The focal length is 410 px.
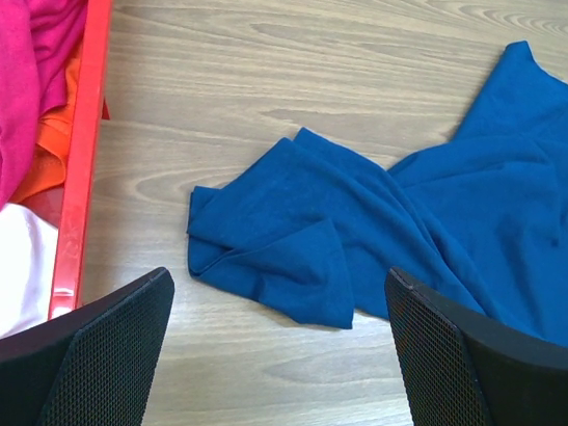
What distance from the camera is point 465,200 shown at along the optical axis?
385mm

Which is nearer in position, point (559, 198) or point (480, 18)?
point (559, 198)

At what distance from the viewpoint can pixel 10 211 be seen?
27.6cm

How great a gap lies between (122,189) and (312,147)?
0.161 meters

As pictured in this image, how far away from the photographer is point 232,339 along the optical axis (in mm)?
308

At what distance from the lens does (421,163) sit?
1.247 ft

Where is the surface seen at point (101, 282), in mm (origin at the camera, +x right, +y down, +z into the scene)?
(-133, 51, 297)

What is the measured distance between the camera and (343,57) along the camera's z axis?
0.415 meters

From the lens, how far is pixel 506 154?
15.62 inches

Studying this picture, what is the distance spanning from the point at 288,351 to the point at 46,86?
26.4cm

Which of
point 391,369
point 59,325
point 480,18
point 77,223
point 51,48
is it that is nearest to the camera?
point 59,325

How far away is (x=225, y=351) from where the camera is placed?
0.997 ft

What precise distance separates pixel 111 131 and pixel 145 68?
0.067 m

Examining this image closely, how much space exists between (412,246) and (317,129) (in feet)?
0.453

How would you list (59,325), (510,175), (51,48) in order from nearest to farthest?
(59,325), (51,48), (510,175)

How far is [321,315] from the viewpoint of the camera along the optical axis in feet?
1.010

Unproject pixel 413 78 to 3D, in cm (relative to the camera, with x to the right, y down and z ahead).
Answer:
(13.8, -14.2, 43.1)

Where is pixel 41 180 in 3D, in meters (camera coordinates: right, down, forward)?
(-0.176, -0.024, 0.297)

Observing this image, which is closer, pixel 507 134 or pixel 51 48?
pixel 51 48

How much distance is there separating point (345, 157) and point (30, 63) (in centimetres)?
24.4

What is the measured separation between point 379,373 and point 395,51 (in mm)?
326

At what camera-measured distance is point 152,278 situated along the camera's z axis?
5.23 inches

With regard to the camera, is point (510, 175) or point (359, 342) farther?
point (510, 175)
